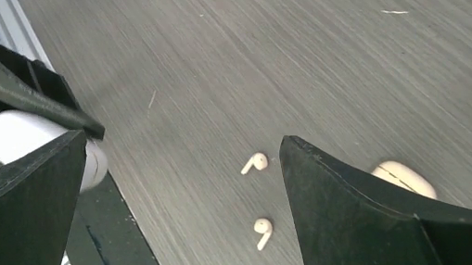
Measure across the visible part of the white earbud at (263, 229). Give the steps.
Actual span ~ 3.2 cm
Edge pixels: (263, 218), (263, 248)
Span in the image = 248 - 218 = 30 px
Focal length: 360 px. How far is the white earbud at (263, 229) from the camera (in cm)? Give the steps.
Depth = focal length * actual span / span in the image = 360 * 3.2 / 30 = 38.4 cm
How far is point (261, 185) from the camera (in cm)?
38.6
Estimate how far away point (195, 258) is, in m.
0.394
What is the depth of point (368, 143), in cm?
35.8
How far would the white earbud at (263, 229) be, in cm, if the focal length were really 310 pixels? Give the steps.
Depth = focal length * actual span / span in the image = 310 * 3.2 / 30 = 33.1 cm
